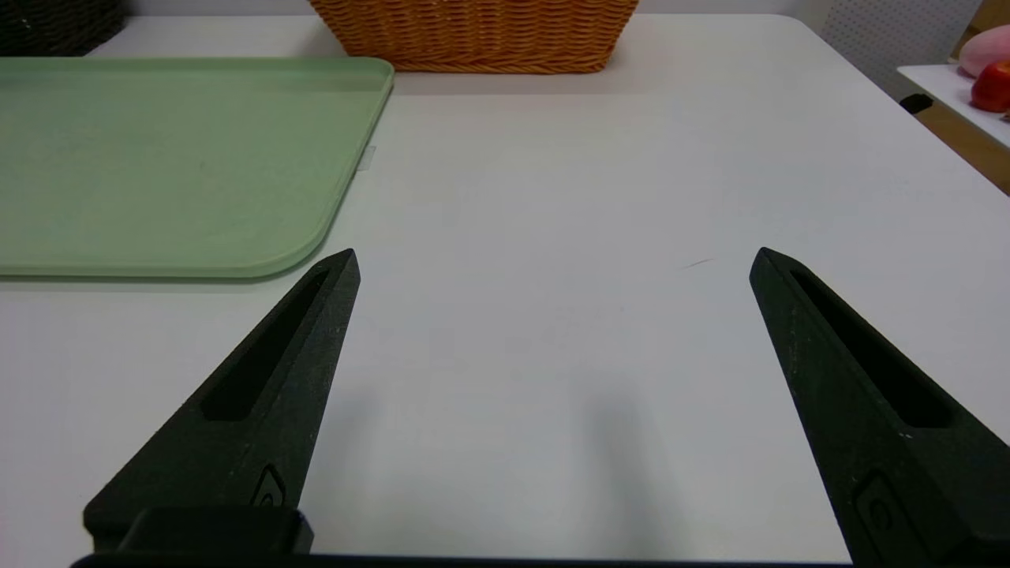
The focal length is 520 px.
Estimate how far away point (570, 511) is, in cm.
17.4
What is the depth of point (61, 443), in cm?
19.4
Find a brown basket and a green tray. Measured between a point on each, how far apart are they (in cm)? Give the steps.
Brown basket: at (450, 36), depth: about 42.1 cm
Green tray: at (180, 158), depth: about 34.4 cm
Gap across the image: about 21.2 cm
Depth gap = 42.1 - 34.4 = 7.7 cm
Distance = sqrt(gap across the image^2 + depth gap^2) = sqrt(21.2^2 + 7.7^2) = 22.6 cm
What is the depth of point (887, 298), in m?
0.249
